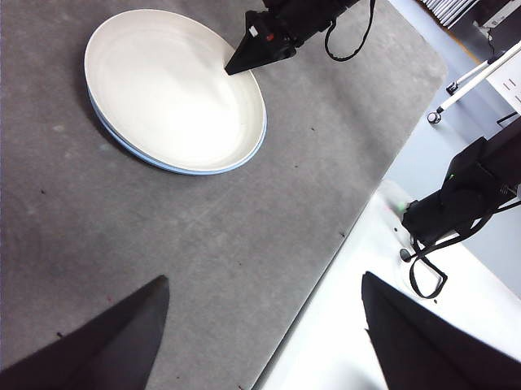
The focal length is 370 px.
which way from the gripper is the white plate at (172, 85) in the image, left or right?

left

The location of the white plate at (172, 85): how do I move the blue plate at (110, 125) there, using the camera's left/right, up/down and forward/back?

0.038 m to the right, 0.063 m up, 0.081 m forward

